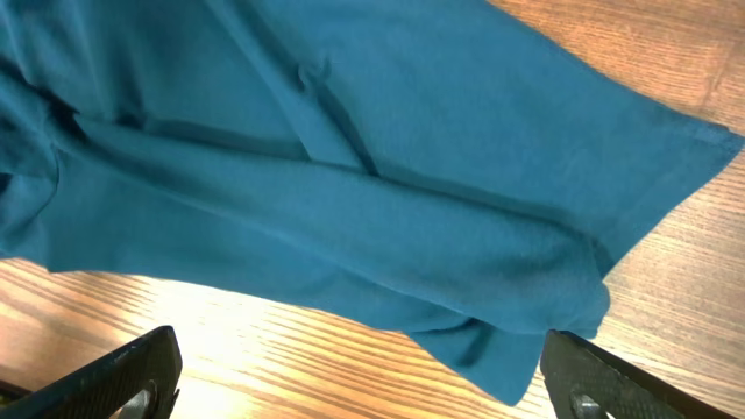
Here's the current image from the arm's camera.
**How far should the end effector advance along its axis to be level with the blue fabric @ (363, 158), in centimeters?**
around 20.8 cm

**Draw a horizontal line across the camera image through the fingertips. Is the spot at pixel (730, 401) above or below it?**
below

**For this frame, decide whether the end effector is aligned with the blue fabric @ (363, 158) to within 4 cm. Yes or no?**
yes

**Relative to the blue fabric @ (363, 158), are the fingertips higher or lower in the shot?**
lower

